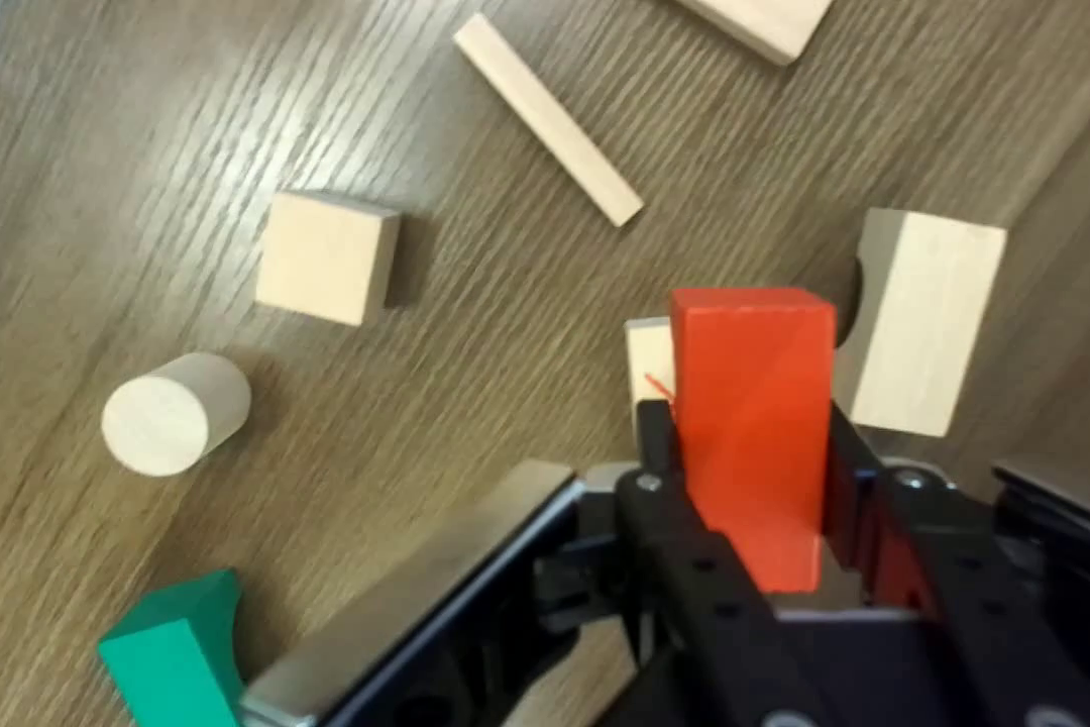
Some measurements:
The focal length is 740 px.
If someone looked at this image through the back of the sheet, on which side of the orange block @ (752, 331) would they see the wooden cube @ (330, 233), right or left?
A. right B. left
A

Which side of the orange block @ (752, 331), right or left in the camera view, faces away from the pale block @ (931, 255)?
A. right B. left
B

If the two objects switched spots, which would shift right in the camera's view, the pale block @ (931, 255) or the wooden cube @ (330, 233)?
A. the wooden cube B. the pale block
A

